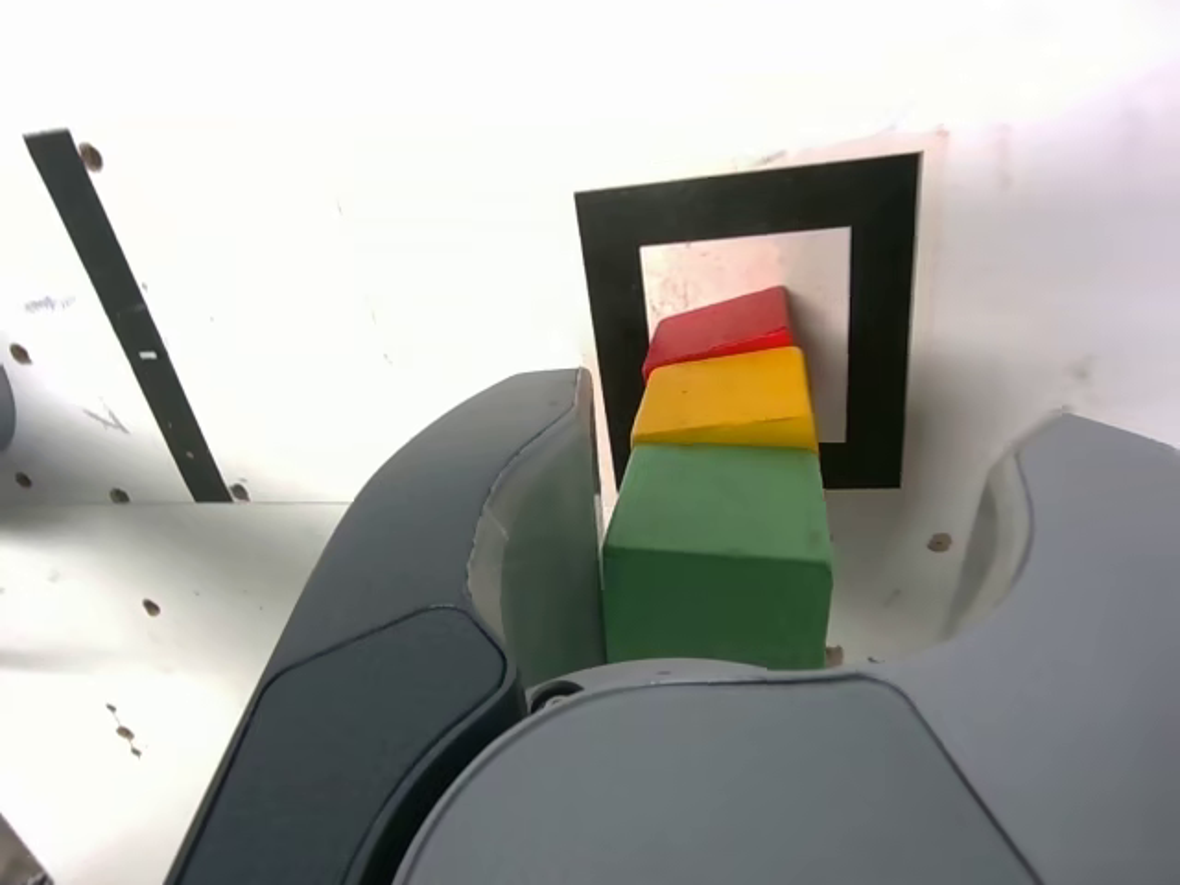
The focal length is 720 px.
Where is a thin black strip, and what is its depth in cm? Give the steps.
Pixel: (128, 314)
Opposite edges: (46, 133), (219, 502)
Size in the image = sqrt((219 - 46)^2 + (502 - 133)^2) = 408 px
True size: about 15.0 cm
Depth = focal length * true size / size in the image = 720 * 15.0 / 408 = 26.5 cm
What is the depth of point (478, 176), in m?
0.222
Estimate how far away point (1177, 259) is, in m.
0.193
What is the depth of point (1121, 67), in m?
0.176
